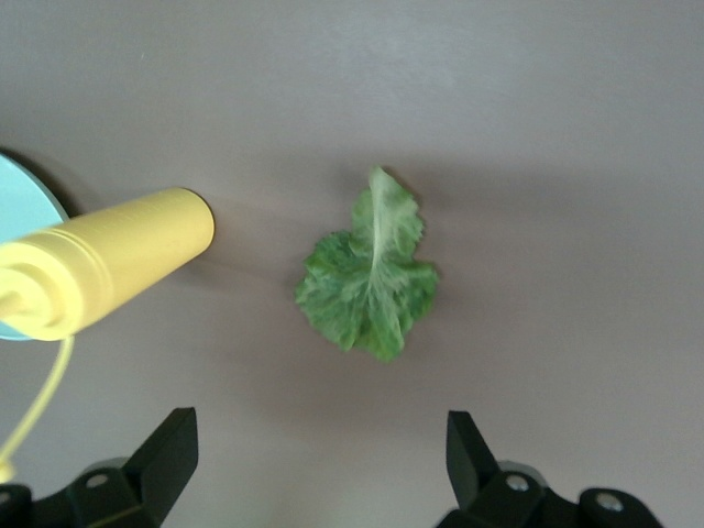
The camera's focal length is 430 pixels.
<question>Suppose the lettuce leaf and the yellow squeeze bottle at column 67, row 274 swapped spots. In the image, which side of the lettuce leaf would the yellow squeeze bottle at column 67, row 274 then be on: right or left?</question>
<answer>Right.</answer>
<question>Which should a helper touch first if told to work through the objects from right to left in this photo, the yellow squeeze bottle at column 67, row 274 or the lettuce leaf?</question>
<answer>The lettuce leaf.</answer>
